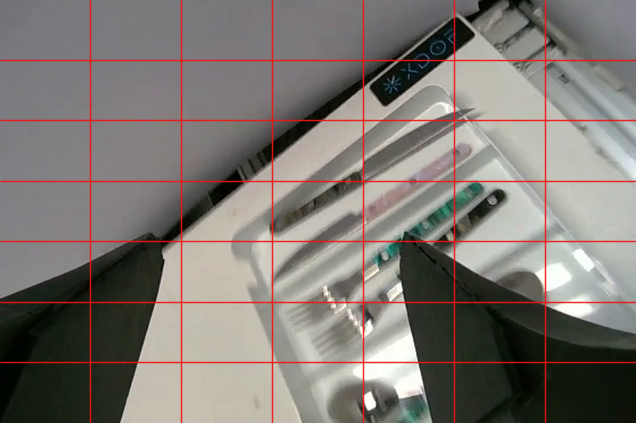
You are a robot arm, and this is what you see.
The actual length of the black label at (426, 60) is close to 11 cm.
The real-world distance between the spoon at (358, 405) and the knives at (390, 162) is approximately 22 cm.
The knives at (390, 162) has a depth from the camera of 43 cm.
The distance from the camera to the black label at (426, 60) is 44 cm.
